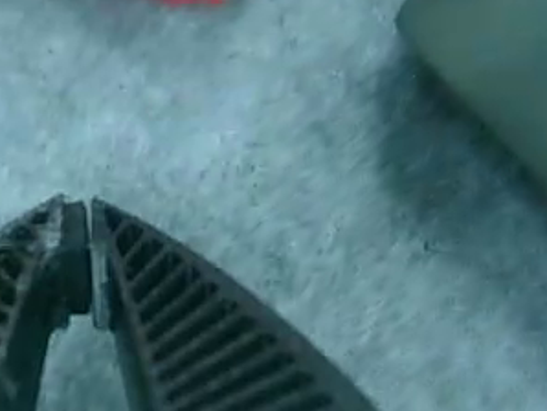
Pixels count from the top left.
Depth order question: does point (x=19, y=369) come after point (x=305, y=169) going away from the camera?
no
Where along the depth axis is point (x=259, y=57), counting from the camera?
16.7 centimeters
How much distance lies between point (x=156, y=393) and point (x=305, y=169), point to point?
8.4 centimeters
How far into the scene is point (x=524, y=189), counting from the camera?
19.8 centimeters
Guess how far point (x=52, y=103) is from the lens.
14.6 centimeters
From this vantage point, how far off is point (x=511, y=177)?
19.7 centimeters
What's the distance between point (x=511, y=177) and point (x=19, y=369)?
12.8 centimeters
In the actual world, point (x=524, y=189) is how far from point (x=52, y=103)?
10.9 centimeters
